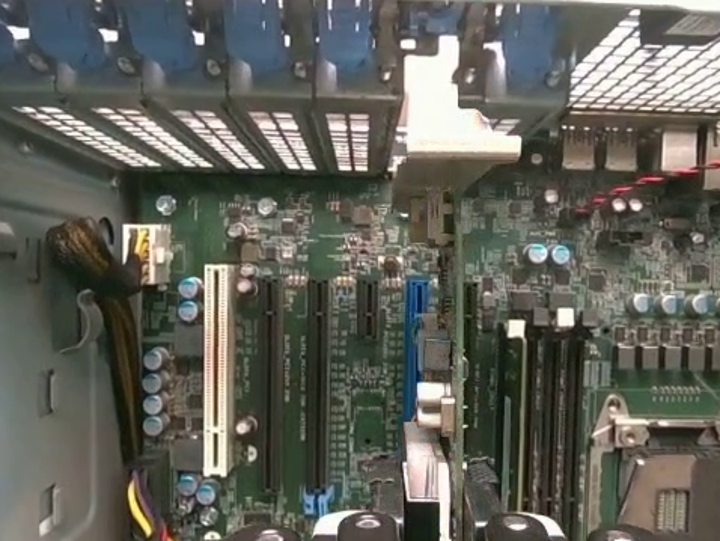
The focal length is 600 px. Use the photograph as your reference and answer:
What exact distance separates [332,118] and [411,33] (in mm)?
33

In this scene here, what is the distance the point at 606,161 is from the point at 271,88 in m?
0.15

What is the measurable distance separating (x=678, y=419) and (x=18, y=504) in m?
0.25

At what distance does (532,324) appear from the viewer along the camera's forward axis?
23.2 centimetres

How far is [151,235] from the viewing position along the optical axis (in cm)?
23.1

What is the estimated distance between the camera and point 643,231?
24.6cm

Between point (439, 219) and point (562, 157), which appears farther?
point (562, 157)

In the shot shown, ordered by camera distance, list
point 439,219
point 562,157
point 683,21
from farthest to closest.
point 562,157 → point 439,219 → point 683,21

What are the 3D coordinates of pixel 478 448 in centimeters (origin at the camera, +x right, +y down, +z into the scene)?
(5.0, 7.6, 24.6)

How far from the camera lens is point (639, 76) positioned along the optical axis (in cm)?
18.0

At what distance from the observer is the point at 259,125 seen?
0.570 feet

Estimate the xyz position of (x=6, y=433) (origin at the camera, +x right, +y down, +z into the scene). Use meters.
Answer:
(-0.102, 0.047, 0.173)

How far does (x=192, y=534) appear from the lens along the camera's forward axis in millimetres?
249

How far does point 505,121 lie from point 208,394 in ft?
0.51

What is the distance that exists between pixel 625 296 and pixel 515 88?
14.2cm

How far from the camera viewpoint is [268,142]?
0.640 feet

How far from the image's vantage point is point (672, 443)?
0.25 metres

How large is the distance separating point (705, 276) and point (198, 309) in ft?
0.71

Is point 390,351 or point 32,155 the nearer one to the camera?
point 32,155

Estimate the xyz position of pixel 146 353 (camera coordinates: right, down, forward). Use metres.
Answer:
(-0.086, 0.034, 0.245)

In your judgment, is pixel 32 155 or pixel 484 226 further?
pixel 484 226

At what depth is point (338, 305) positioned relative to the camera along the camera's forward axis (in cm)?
25.1

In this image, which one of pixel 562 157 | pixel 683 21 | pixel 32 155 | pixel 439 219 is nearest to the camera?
pixel 683 21
